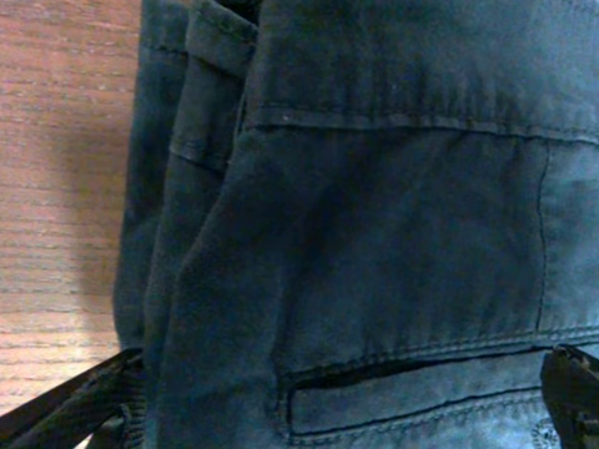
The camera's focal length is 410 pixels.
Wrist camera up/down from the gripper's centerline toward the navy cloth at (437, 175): up
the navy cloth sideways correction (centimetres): right 2.9
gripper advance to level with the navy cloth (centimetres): 5.2
